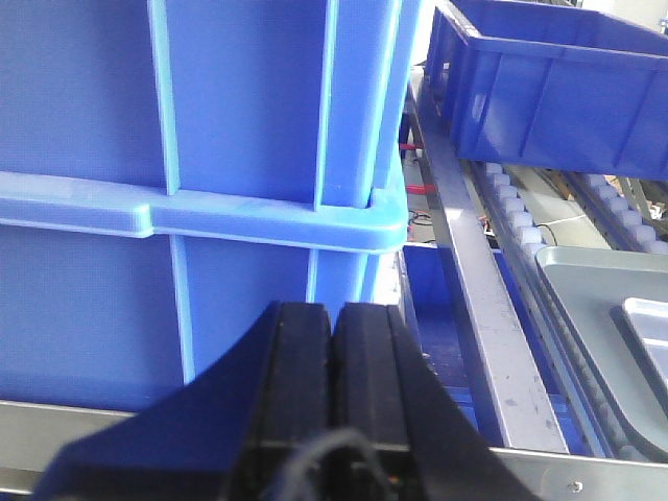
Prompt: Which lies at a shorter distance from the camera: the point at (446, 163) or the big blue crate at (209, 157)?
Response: Closer: the big blue crate at (209, 157)

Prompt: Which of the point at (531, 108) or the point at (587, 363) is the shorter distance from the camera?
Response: The point at (587, 363) is nearer the lens.

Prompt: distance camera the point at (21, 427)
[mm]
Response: Close to 318 mm.

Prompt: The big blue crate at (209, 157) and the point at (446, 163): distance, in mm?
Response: About 516 mm apart.

